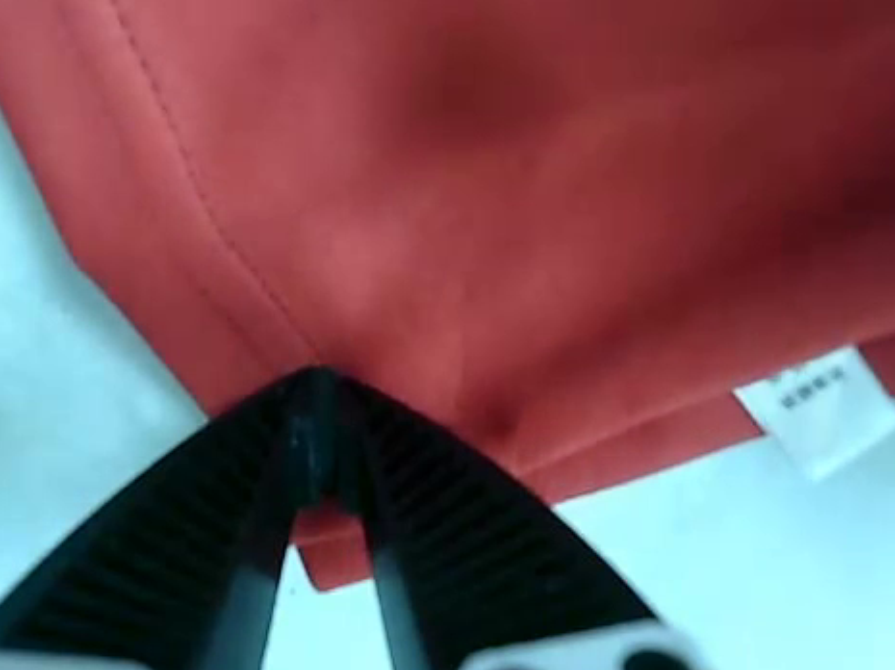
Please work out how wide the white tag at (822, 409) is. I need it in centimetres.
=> 1.6 centimetres
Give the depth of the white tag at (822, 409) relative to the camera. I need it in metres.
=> 0.124 metres
